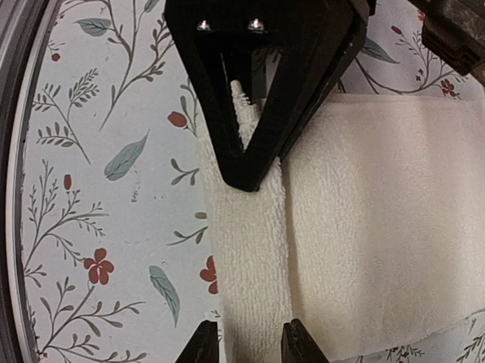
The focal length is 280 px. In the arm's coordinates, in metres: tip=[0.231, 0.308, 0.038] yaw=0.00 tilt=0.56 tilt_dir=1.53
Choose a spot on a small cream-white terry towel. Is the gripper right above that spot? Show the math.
Small cream-white terry towel: pixel (376, 246)
Where the gripper would land: (249, 317)
Offset right in the picture ~ 0.059 m
Offset up in the picture ~ 0.027 m
Picture right, in the arm's axes = (cos(yaw), sin(yaw)) = (cos(0.00), sin(0.00)) = (1.000, 0.000)
Picture up, in the arm's axes = (-sin(yaw), cos(yaw)) = (0.000, 1.000)
Move = offset right * picture right + offset up * picture up = 0.059 * (1.000, 0.000) + 0.027 * (0.000, 1.000) = (0.059, 0.027) m
Goal = tip + move = (0.231, 0.308) + (0.059, 0.027) = (0.290, 0.335) m
Distance to move = sqrt(0.059**2 + 0.027**2) = 0.065 m
Lined up (within 0.02 m)? 0.065 >= 0.02, so no
